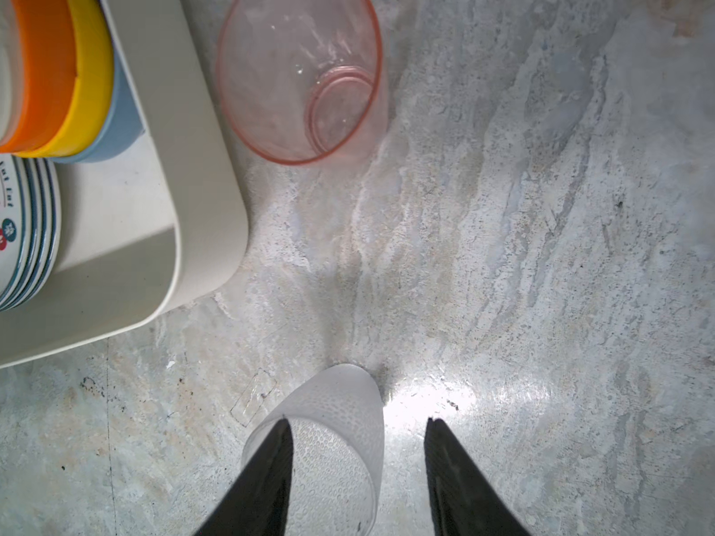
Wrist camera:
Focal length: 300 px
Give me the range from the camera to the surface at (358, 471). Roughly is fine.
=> 14cm.
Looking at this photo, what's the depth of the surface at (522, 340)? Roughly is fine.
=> 19cm.
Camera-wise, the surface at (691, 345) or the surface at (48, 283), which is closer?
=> The surface at (691, 345).
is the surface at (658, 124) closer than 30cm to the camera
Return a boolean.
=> True
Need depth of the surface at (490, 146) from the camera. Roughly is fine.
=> 18cm.
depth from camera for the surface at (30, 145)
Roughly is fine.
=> 17cm.
